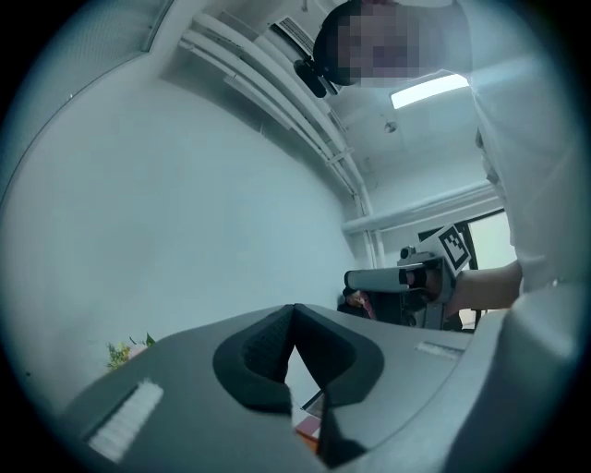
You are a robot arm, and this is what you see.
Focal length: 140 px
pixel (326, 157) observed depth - 1.6 metres
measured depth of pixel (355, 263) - 2.2 metres
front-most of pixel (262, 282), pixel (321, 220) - pixel (262, 282)
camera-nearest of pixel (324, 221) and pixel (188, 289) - pixel (188, 289)
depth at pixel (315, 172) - 1.8 metres
